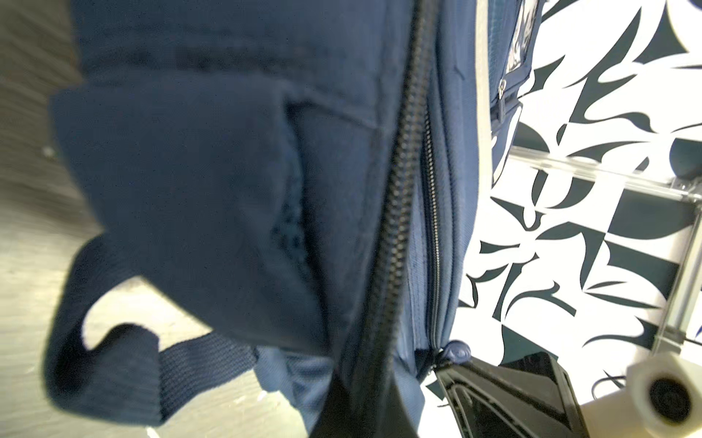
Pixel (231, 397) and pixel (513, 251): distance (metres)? 0.79 metres
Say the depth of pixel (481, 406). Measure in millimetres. 159 millimetres
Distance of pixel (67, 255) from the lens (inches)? 3 inches
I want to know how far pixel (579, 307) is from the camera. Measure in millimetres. 630 millimetres
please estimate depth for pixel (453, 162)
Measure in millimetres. 91 millimetres
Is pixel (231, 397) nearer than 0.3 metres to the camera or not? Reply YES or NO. YES
